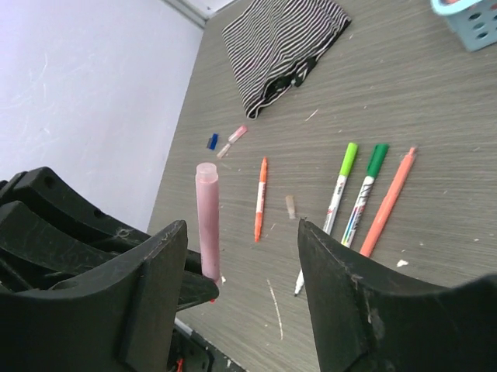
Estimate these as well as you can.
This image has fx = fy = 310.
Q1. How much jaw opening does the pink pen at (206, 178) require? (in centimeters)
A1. 1.0

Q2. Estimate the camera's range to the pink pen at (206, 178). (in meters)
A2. 0.146

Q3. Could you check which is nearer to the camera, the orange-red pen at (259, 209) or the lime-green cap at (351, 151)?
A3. lime-green cap

